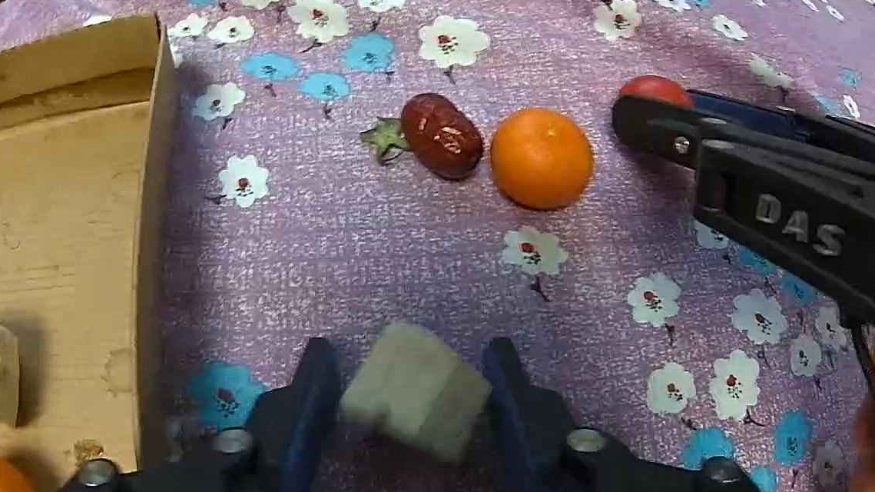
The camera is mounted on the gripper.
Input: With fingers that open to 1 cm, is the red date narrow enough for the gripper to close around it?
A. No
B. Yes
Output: A
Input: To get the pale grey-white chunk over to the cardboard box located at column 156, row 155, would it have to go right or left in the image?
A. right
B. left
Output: B
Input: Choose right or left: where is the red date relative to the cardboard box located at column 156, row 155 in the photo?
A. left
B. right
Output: B
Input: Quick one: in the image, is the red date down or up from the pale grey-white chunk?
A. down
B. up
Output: B
